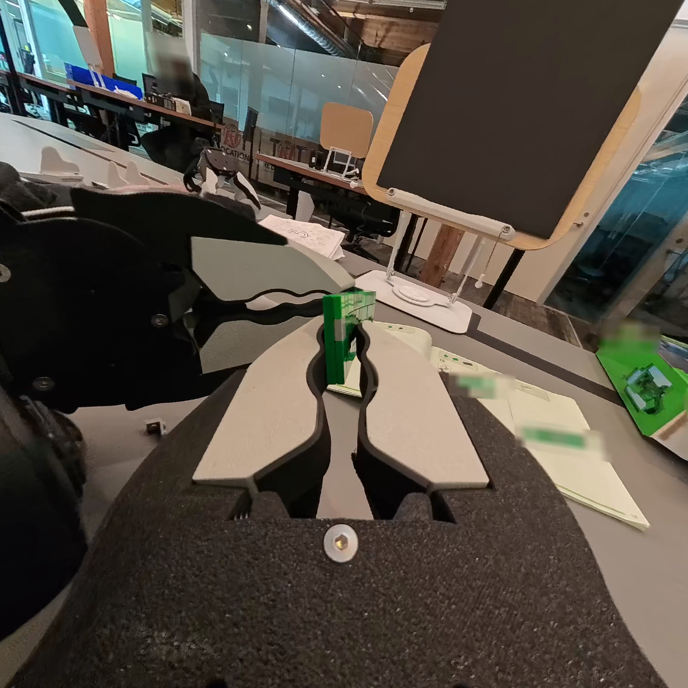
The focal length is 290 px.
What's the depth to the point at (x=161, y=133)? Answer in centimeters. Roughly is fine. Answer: 275 cm
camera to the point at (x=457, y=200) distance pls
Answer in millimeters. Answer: 453 mm
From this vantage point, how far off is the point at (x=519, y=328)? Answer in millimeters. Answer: 579 mm
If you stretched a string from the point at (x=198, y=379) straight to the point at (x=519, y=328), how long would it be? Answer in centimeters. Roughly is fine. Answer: 61 cm
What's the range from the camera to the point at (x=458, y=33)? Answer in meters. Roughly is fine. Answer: 0.43 m
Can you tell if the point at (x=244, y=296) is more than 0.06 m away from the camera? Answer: Yep
